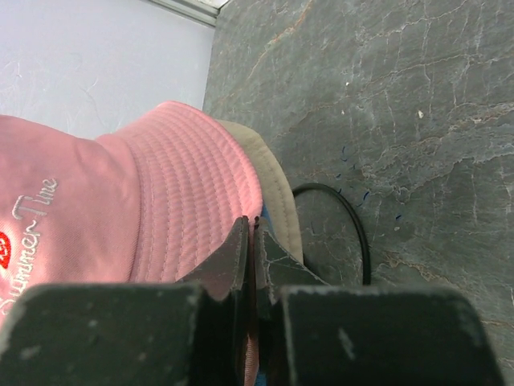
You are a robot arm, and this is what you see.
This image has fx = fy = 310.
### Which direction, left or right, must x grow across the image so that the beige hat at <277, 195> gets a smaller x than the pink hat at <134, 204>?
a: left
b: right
a

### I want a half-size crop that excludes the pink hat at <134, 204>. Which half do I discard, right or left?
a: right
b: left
b

